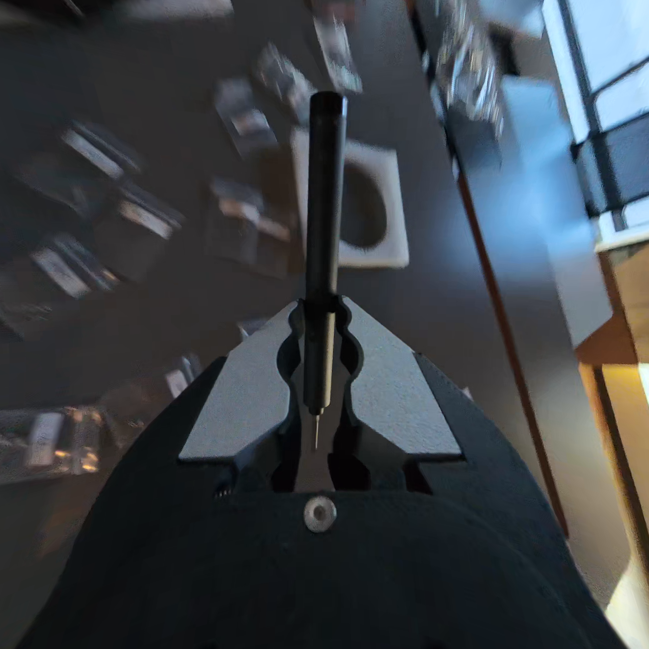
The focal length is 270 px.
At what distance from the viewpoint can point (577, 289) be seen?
4.353 feet

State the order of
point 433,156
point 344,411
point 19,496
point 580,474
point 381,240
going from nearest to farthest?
point 344,411, point 19,496, point 381,240, point 433,156, point 580,474

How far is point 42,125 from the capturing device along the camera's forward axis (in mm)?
176

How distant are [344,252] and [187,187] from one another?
0.458ft

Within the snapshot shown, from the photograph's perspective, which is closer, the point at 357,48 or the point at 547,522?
the point at 547,522

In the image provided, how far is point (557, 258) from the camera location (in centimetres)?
126.5

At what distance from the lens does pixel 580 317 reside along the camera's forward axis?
1308 millimetres

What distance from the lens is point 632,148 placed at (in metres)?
1.496

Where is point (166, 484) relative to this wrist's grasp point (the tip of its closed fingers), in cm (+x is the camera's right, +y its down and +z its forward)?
(-3.2, 4.8, -9.5)

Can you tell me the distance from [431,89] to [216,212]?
1.131ft

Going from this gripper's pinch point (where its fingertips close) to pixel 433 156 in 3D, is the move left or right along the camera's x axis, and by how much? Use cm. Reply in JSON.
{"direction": "right", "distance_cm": 13.8}

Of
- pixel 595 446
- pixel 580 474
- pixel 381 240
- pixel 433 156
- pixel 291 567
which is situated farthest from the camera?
pixel 595 446

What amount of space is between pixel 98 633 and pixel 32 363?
0.634 ft

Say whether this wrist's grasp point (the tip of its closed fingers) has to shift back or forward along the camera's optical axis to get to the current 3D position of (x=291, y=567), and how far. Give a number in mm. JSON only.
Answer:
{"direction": "back", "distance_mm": 109}

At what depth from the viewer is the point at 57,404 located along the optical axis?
0.168m

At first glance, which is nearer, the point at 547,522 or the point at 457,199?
the point at 547,522

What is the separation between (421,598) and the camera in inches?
1.60

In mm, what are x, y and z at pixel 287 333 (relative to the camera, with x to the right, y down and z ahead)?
(-14, 3, 106)

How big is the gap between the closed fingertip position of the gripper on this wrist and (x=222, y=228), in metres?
0.124

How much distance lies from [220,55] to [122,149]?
125 millimetres

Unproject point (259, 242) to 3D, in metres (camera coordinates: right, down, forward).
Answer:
(-0.056, -0.070, 0.233)

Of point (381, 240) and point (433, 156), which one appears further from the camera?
point (433, 156)

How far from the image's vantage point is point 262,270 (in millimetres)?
233

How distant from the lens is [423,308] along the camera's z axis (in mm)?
313

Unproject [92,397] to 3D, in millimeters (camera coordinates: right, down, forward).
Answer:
(-149, 47, 175)

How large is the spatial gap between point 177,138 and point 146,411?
20.6 cm

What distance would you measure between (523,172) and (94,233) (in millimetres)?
564
